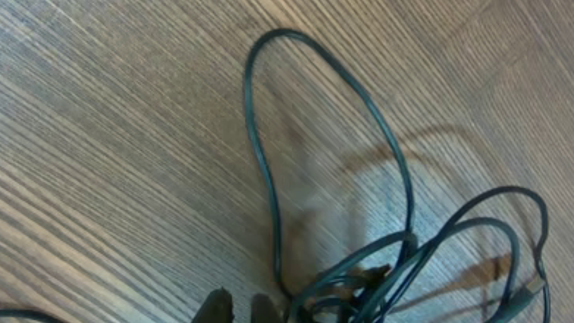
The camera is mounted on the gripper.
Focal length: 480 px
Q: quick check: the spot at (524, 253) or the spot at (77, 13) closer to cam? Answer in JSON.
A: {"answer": "spot at (77, 13)"}
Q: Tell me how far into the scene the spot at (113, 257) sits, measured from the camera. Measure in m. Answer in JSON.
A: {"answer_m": 0.223}
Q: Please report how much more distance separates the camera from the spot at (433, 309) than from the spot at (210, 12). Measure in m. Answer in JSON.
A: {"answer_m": 0.111}
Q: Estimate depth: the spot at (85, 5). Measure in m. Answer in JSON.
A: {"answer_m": 0.179}
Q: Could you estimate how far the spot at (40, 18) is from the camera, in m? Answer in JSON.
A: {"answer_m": 0.176}
